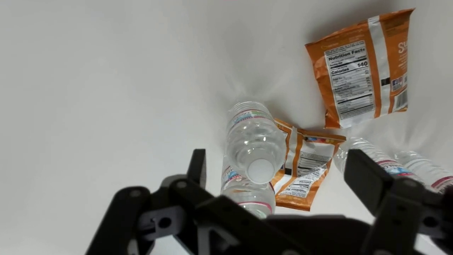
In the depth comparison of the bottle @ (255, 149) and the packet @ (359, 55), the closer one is the bottle.
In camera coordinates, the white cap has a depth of 230 mm.
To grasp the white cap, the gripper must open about 23 mm.
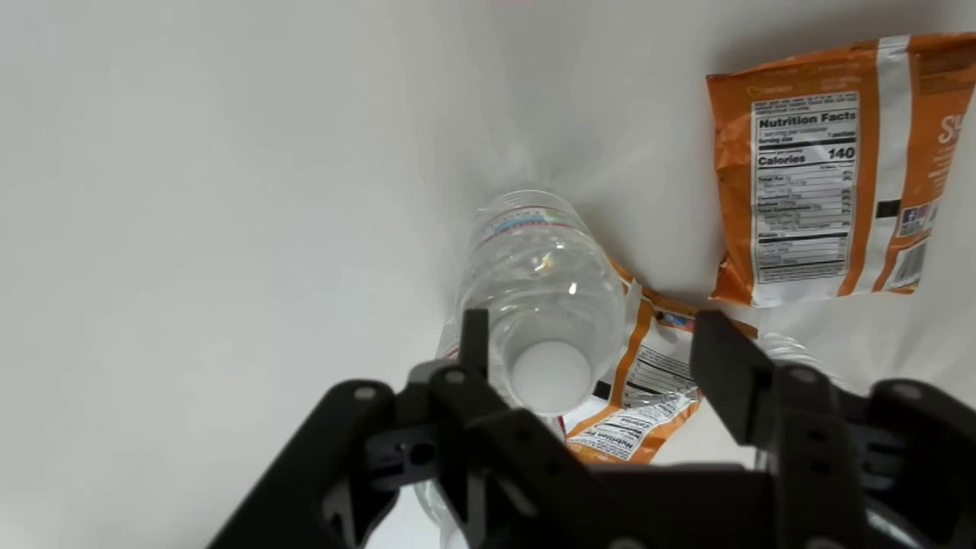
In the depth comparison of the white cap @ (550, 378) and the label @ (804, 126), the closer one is the white cap.
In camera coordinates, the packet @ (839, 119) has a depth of 298 mm.
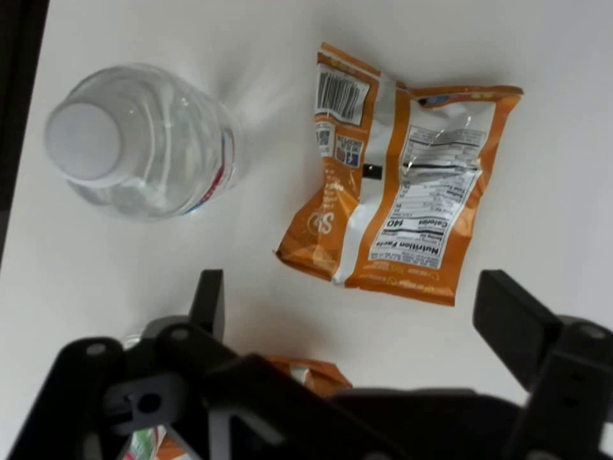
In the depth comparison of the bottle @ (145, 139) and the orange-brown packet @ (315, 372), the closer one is the bottle.
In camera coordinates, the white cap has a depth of 136 mm.
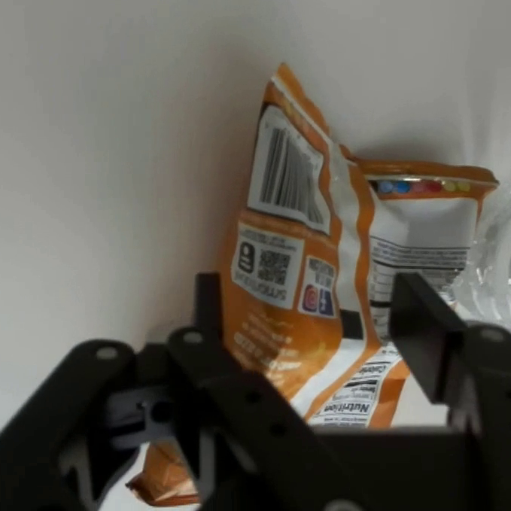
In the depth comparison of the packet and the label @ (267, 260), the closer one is the label.
